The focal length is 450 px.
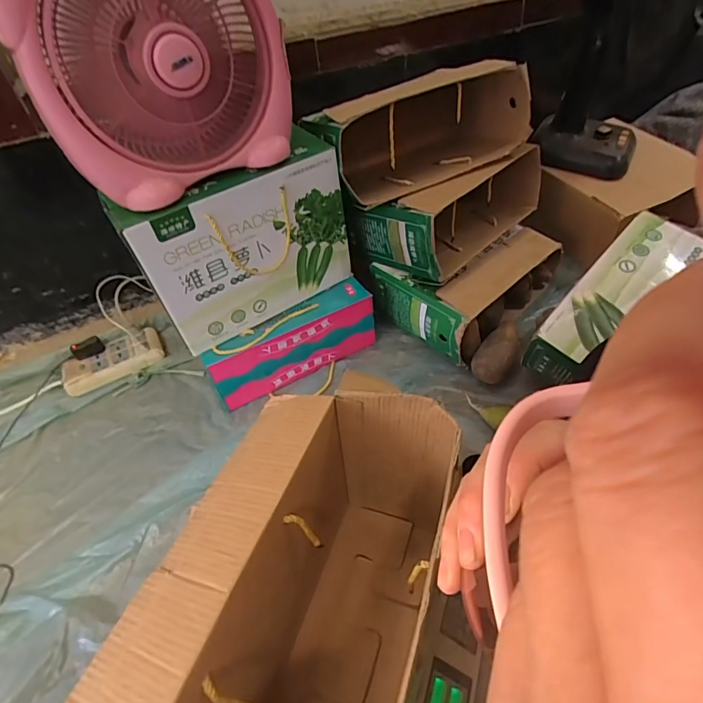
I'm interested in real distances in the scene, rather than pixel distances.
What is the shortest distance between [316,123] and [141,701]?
84.2cm

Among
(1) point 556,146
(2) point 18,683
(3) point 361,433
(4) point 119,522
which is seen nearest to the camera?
(3) point 361,433

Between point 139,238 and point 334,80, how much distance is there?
567 mm

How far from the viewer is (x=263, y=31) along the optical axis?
0.63m

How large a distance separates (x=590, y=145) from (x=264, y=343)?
92.5 centimetres

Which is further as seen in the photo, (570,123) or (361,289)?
(570,123)

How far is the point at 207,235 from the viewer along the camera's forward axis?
703 mm

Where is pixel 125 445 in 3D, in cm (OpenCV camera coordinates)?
(-42.1, 17.5, 88.0)

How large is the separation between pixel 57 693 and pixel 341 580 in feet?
1.36

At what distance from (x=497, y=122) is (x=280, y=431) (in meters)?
0.83

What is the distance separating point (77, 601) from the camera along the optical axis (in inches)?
27.69

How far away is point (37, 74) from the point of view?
1.722ft

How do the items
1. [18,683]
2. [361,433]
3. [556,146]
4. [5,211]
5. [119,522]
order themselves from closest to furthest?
[361,433]
[18,683]
[119,522]
[5,211]
[556,146]

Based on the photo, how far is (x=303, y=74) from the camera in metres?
0.93

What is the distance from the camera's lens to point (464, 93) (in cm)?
81.5

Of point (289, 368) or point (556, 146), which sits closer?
point (289, 368)

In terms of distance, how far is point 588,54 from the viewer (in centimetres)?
90.2

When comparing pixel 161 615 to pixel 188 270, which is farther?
pixel 188 270

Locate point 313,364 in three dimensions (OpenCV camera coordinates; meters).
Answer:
(-0.076, 0.027, 0.942)

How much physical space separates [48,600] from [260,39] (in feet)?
2.88

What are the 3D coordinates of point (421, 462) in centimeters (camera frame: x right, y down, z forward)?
(8.1, 12.6, 51.3)

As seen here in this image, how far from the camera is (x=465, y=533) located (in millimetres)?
175

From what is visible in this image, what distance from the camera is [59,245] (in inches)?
36.77
